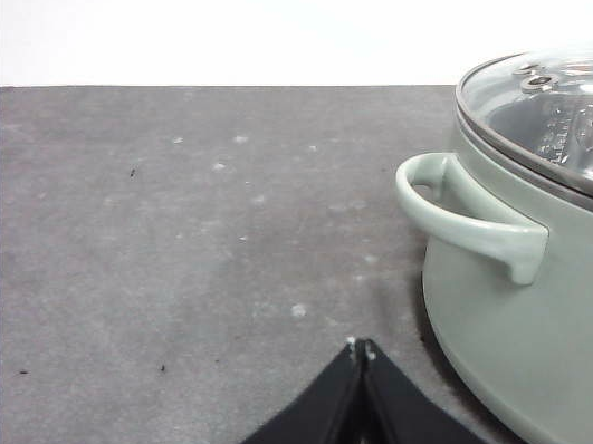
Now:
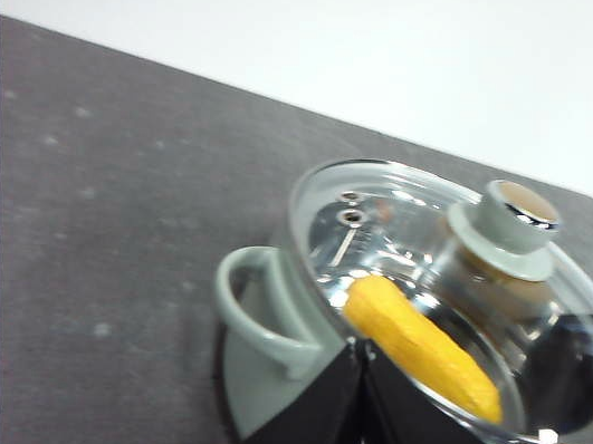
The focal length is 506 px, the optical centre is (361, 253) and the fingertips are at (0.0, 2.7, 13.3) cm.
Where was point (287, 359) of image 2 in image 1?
[505, 252]
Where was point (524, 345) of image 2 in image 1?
out of view
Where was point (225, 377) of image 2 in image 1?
[434, 330]
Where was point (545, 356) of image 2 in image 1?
out of view
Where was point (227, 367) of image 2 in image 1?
[432, 317]
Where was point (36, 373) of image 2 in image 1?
[246, 357]
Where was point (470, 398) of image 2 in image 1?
out of view
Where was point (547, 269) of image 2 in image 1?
out of view
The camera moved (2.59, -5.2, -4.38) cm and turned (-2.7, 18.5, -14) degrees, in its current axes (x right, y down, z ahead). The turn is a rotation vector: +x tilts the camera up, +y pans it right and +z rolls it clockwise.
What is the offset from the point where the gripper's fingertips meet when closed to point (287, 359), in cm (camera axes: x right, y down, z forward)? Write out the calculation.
Same point in image 1: (505, 252)
Lens distortion: small
With the camera's turn undone = (505, 252) rotated by (2.7, -18.5, 14) degrees = (338, 243)
Disparity in y = 243 − 359 = -116 px
Pixels from centre = 243 − 253 = -10 px
Depth = (focal length × move down − pixels from centre × move ahead) / disparity = (506 × (-5.2) − (-10) × (-4.38)) / (-116) = (-2631.2 − 43.8) / (-116) = -2675 / (-116) = 23.1 cm
Right of the camera = (x − centre x) × depth / focal length = (287 − 361) × 23.1 / 506 = -3.4 cm
Down from the camera = (y − centre y) × depth / focal length = (359 − 253) × 23.1 / 506 = 4.8 cm
Offset = (right, down, depth) − fingertips = (-3.4, 4.8, 23.1) − (0.0, 2.7, 13.3) = (-3.4, 2.1, 9.8) cm
Would the fingertips close on that exact spot? no
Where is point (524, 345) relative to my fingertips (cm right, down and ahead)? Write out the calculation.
Same point in image 1: out of view, so can't triangulate
Depth by eye ≈ 37.1 cm
Right of the camera = (x − centre x) × depth / focal length = (524 − 361) × 37.1 / 506 = 12.0 cm
Down from the camera = (y − centre y) × depth / focal length = (345 − 253) × 37.1 / 506 = 6.7 cm
Offset = (right, down, depth) − fingertips = (12.0, 6.7, 37.1) − (0.0, 2.7, 13.3) = (12.0, 4.0, 23.8) cm
Would the fingertips close on that exact spot? no
